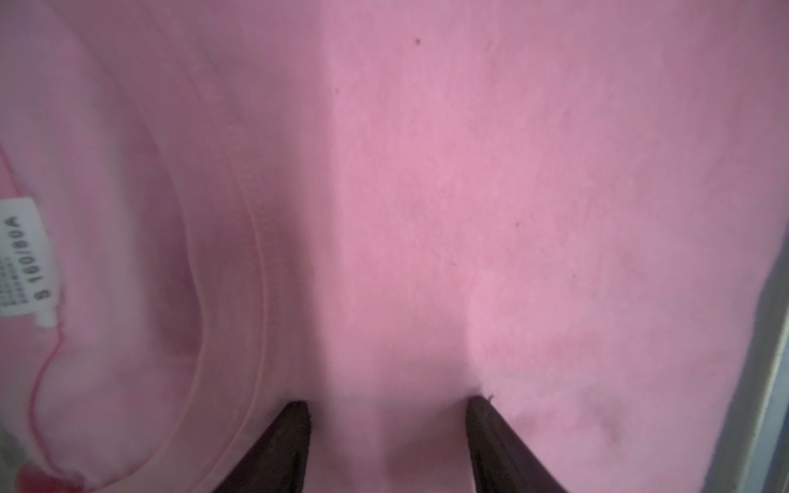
the pink t-shirt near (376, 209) horizontal offset from tool tip: Left by 0.004 m.
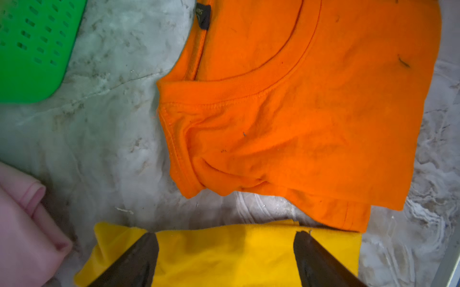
the basket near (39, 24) horizontal offset from tool tip: Left by 0.131 m.
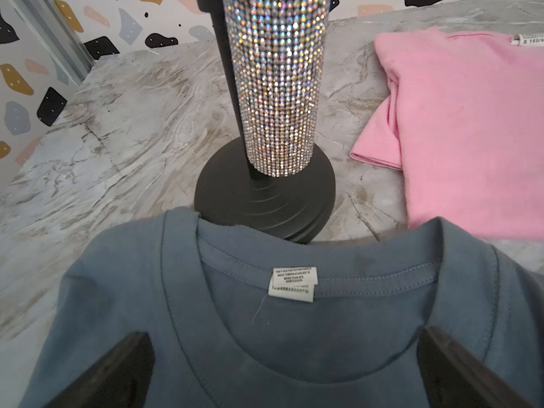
the white tag near (524, 39) horizontal offset from tool tip: Right by 0.239 m.
